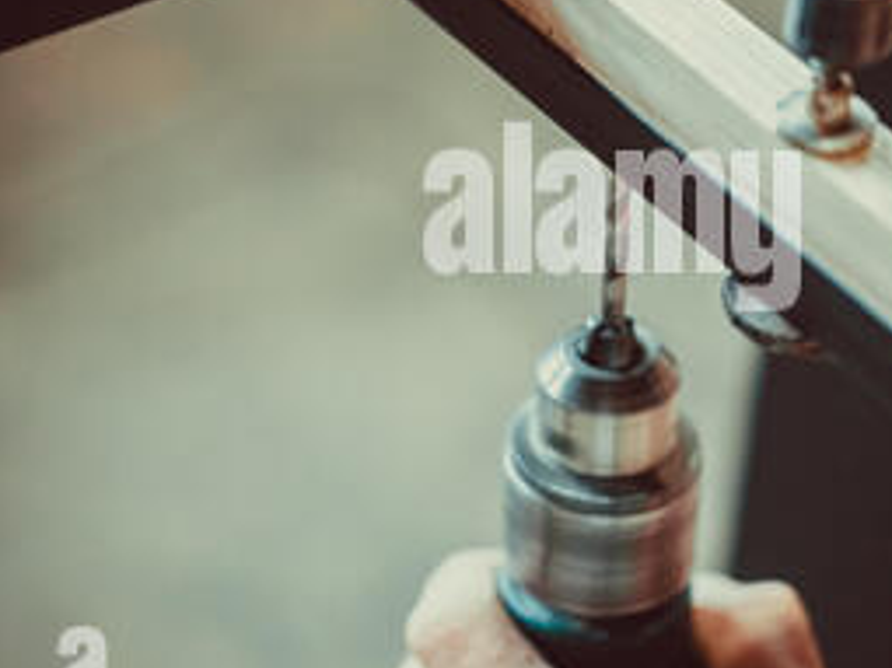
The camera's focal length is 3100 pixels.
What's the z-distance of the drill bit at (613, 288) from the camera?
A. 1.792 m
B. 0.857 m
B.
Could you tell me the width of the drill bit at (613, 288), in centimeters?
0.7 cm
